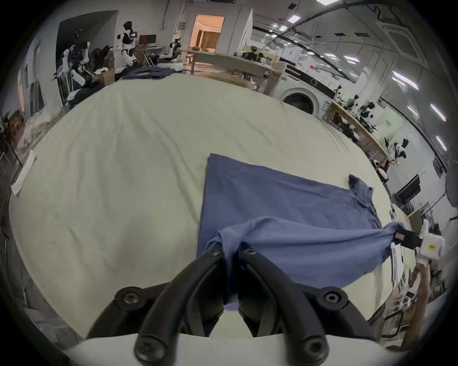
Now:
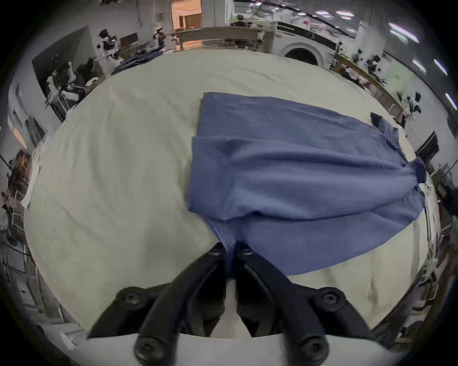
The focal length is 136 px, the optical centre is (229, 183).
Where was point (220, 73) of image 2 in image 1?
[227, 124]
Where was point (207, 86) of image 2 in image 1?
[214, 140]
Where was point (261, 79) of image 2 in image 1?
[261, 139]
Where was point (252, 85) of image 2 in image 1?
[253, 146]
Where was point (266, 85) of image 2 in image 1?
[264, 147]
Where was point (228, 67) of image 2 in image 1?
[235, 116]
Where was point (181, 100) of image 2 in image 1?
[191, 153]
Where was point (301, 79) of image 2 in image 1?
[296, 139]
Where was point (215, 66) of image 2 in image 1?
[223, 111]
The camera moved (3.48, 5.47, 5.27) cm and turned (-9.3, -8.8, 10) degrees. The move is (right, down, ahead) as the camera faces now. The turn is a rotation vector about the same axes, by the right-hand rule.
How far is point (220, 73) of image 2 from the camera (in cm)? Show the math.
In image 1: (227, 124)
Lens distortion: too large to triangulate
Estimated depth ≈ 26.1 cm
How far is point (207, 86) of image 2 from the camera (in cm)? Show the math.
In image 1: (214, 140)
Lens distortion: too large to triangulate
Estimated depth ≈ 22.3 cm
